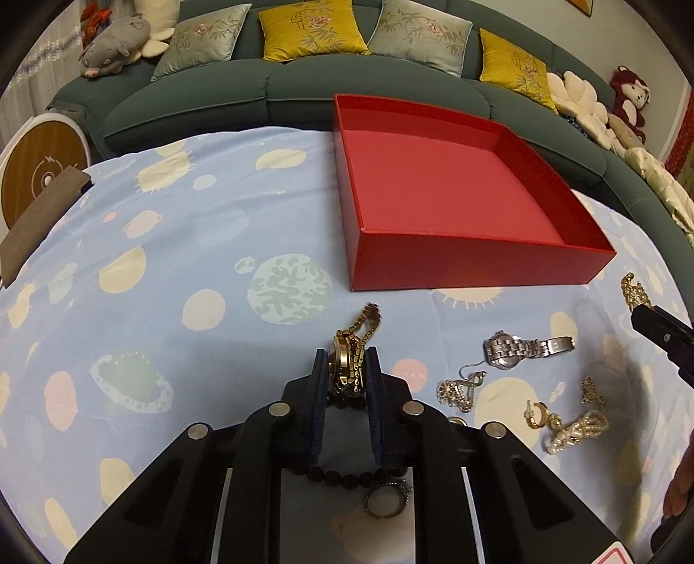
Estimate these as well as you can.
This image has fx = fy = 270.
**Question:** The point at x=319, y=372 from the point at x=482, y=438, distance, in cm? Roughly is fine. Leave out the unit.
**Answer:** 6

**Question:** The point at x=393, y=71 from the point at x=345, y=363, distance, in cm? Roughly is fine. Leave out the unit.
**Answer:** 91

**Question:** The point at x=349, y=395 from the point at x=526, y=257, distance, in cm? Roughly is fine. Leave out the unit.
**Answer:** 14

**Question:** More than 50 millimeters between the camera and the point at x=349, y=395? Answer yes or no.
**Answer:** Yes

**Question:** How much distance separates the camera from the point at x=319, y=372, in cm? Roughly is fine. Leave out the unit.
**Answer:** 10

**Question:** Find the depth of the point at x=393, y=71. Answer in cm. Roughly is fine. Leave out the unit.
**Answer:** 64

